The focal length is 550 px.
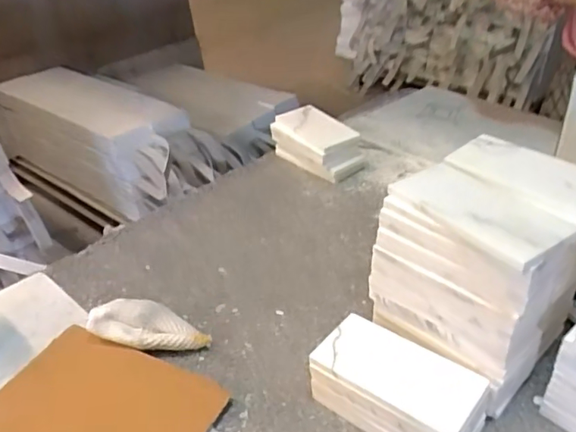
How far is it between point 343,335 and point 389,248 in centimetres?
10.0

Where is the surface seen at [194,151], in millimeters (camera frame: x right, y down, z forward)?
(-339, -232, 1999)

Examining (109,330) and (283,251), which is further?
(283,251)

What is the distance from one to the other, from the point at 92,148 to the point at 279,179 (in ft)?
3.996

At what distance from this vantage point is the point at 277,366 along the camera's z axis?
0.592 metres

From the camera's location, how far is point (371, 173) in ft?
3.101

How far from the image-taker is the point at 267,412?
548 millimetres

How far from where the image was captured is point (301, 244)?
790 mm

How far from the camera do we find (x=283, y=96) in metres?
2.381

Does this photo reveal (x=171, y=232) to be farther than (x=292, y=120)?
No

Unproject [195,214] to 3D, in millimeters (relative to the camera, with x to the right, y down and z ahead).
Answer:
(-144, -3, 861)

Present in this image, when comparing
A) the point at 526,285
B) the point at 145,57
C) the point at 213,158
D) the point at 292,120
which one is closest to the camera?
the point at 526,285

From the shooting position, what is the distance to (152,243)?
802mm

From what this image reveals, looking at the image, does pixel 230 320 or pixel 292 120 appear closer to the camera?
pixel 230 320

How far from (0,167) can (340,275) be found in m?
1.087

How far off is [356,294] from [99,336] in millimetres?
304

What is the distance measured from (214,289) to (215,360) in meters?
0.122

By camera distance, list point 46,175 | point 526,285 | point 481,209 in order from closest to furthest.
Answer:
point 526,285 → point 481,209 → point 46,175

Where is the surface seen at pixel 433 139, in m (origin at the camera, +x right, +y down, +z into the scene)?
(0.281, -0.149, 1.068)

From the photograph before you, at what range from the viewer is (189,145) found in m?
1.984

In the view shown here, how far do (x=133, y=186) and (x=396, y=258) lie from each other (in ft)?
4.789

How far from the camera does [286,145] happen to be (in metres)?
1.005

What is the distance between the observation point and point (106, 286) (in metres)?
0.712
